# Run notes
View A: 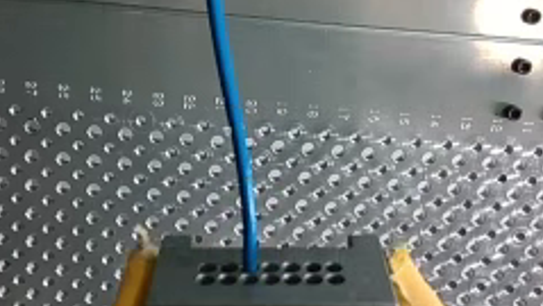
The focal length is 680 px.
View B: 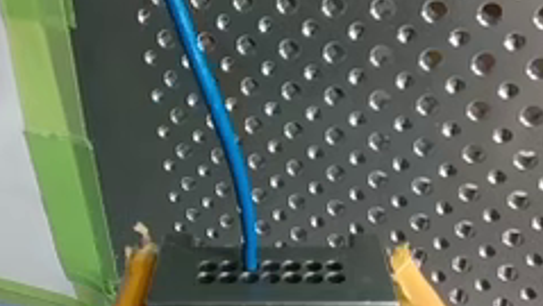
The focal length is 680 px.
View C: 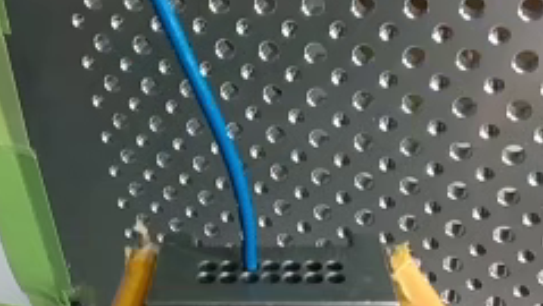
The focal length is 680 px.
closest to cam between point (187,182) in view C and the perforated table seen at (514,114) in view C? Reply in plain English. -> The perforated table seen at (514,114) in view C.
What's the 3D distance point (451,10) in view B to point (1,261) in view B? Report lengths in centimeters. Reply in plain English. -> Straight line: 34.7 cm.
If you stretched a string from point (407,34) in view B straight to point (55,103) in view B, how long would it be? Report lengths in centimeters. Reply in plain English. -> It comes to 19.0 cm.
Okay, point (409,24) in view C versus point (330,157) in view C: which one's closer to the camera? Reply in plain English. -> Point (409,24) in view C is closest.
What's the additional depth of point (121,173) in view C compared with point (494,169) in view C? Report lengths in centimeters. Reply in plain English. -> Around 6.8 cm, I think.
